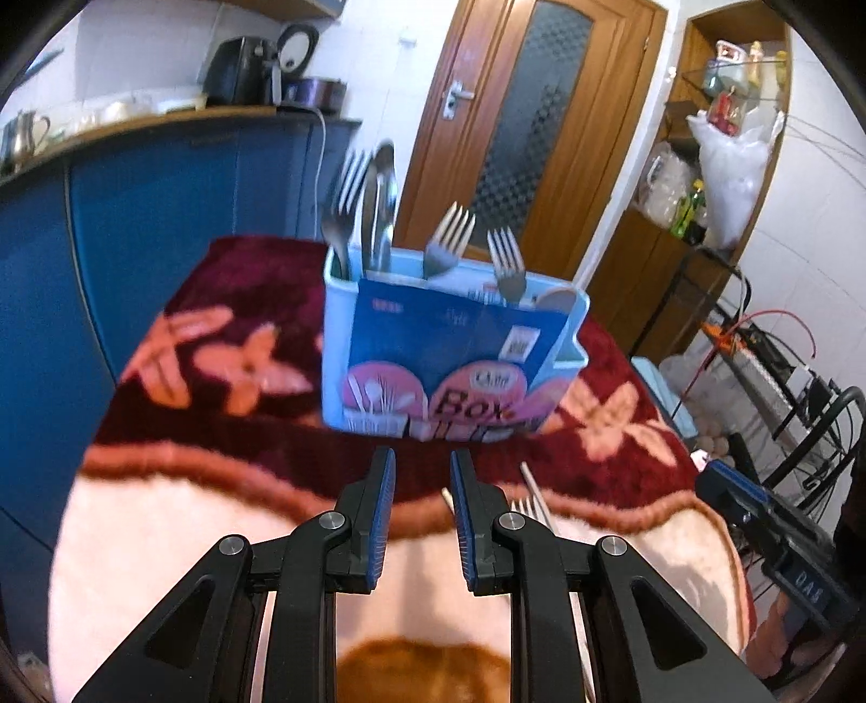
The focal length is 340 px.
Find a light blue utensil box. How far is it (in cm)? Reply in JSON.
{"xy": [450, 346], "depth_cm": 18.4}
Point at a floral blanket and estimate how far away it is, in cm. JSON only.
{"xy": [228, 336], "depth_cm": 26.1}
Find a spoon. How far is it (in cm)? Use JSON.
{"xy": [379, 206], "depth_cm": 18.5}
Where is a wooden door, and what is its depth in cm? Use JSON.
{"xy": [536, 125], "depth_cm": 104.5}
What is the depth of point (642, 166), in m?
0.974
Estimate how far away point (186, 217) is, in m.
0.527
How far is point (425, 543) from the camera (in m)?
0.178
